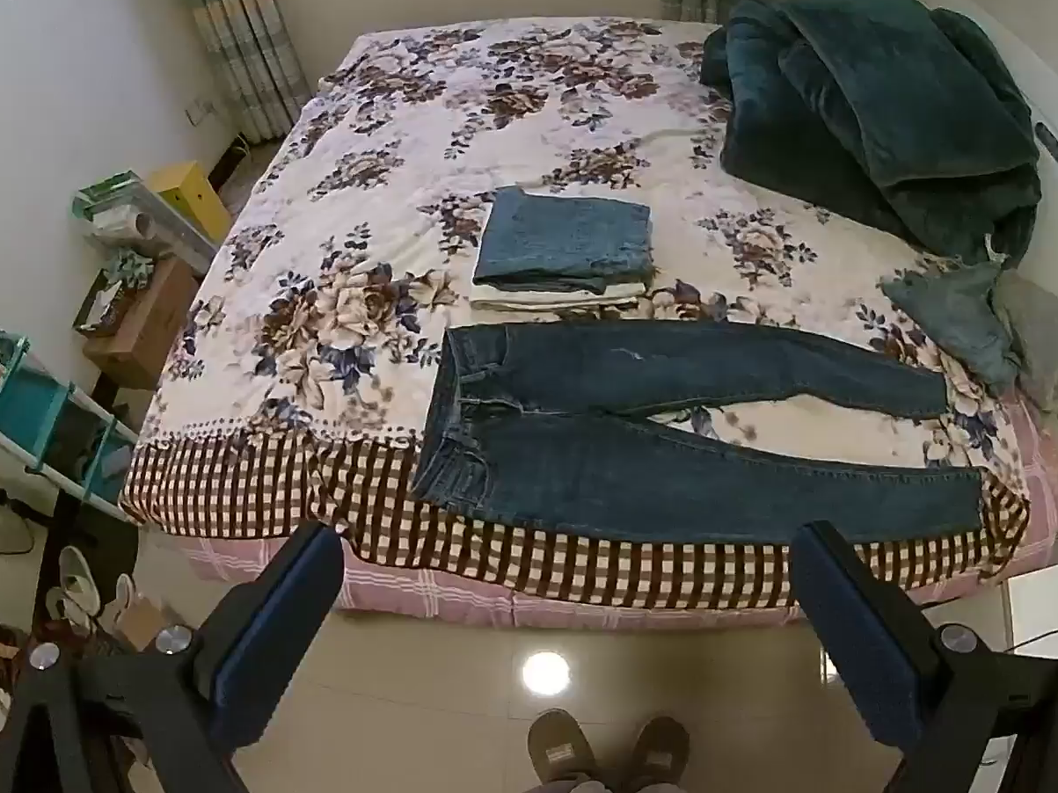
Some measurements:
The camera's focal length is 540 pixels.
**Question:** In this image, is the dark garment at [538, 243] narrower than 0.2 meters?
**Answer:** no

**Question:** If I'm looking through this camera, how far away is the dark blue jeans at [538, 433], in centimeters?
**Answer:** approx. 82.4 centimeters

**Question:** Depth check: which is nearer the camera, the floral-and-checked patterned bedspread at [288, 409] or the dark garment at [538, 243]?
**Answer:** the floral-and-checked patterned bedspread

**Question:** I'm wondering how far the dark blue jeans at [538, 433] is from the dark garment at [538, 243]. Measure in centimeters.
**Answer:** approx. 38.4 centimeters

